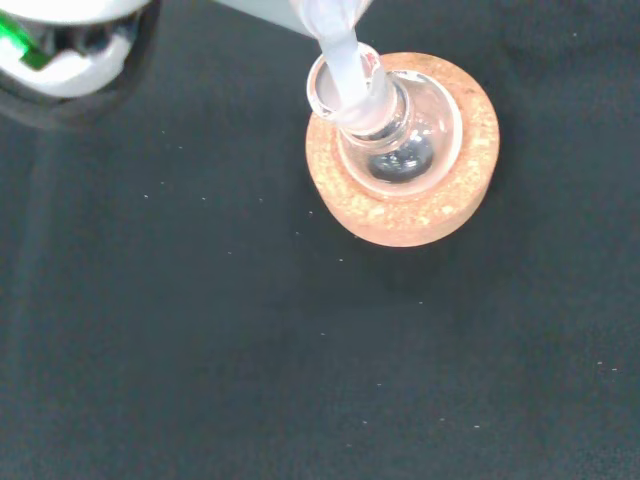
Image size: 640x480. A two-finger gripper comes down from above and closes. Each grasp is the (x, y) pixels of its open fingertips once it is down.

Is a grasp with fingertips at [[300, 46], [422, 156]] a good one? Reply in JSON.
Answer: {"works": true}

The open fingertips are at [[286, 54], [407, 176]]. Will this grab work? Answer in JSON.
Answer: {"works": true}

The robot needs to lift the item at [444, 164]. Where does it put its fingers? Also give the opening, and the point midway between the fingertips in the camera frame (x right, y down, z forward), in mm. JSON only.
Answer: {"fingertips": [[302, 23], [501, 181]], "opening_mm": 90, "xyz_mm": [24, -48, 205]}

